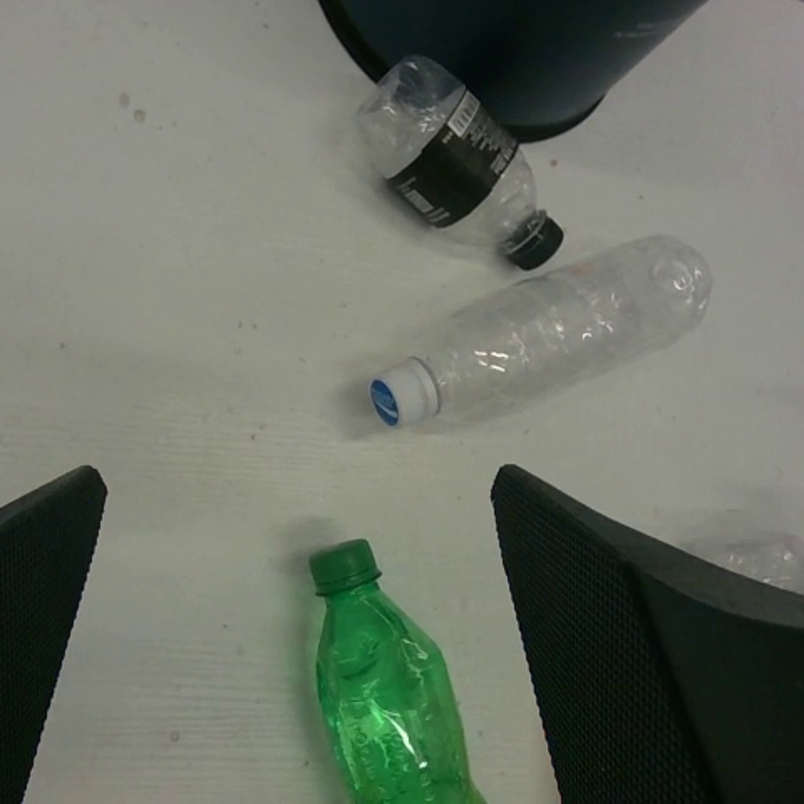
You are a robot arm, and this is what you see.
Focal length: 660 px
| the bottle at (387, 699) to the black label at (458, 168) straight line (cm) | 25.8 |
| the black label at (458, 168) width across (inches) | 1.6 |
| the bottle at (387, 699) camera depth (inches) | 11.2 |
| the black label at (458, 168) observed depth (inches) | 13.1 |
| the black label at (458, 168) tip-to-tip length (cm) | 5.9 |
